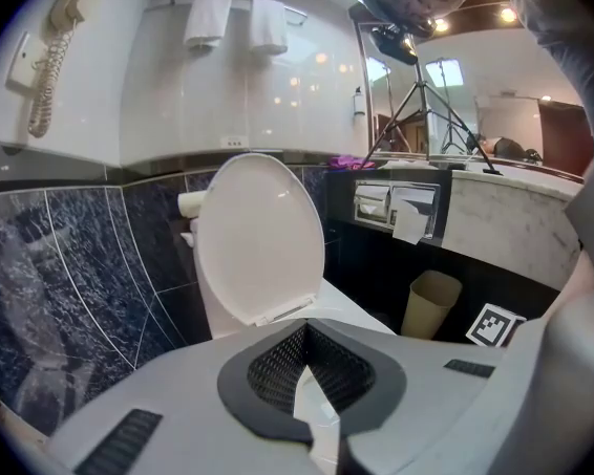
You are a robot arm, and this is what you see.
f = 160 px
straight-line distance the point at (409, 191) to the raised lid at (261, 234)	46 centimetres
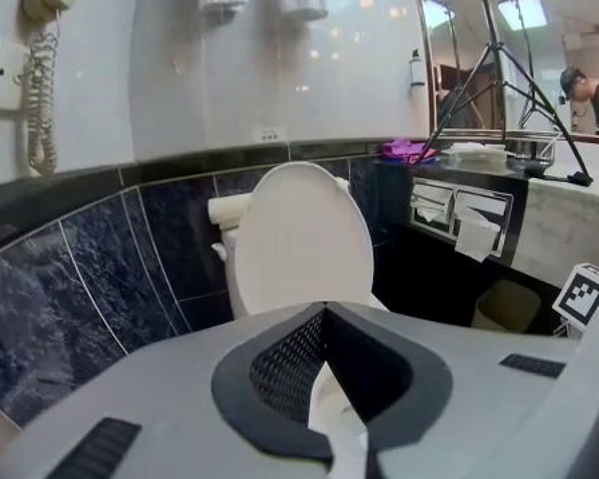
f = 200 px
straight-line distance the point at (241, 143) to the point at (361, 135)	43 centimetres
